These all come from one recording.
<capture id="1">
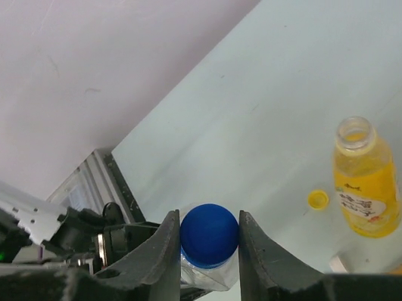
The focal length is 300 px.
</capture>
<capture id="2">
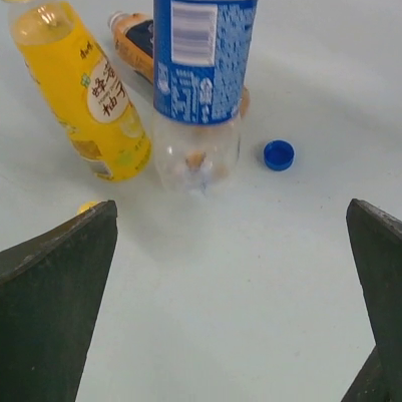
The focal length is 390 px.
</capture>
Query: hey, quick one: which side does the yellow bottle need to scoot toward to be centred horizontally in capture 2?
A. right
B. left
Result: A.
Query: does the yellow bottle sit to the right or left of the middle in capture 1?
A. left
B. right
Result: B.
